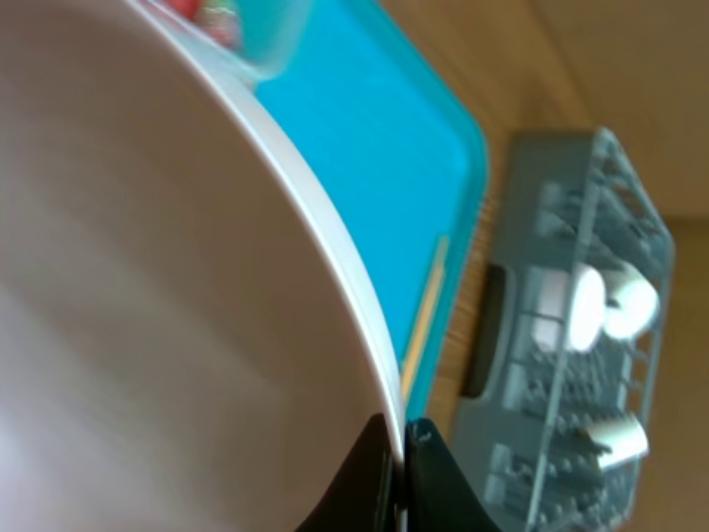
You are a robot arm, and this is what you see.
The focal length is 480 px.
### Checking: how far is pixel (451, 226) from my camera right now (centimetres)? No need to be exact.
47 cm or so.

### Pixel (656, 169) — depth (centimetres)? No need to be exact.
Maybe 85 cm.

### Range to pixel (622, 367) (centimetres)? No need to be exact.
Somewhere near 78 cm.

